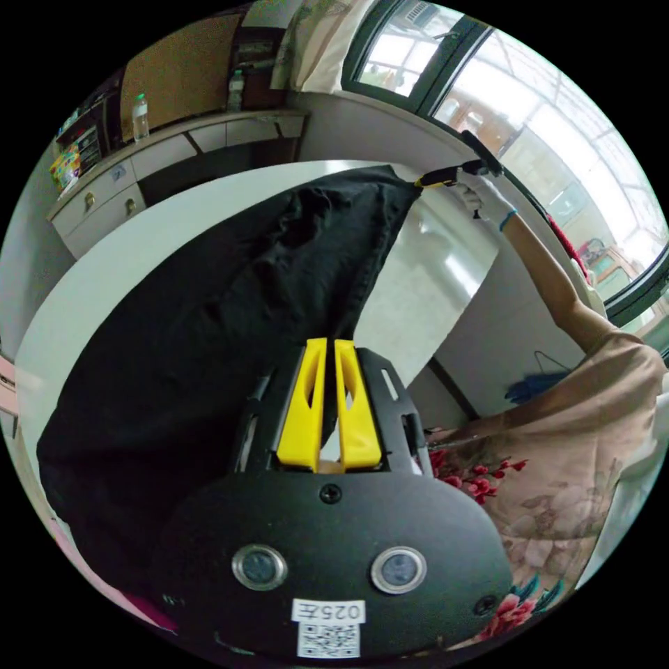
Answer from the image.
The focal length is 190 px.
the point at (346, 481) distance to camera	5cm
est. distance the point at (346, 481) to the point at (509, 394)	154cm
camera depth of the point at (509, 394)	100cm
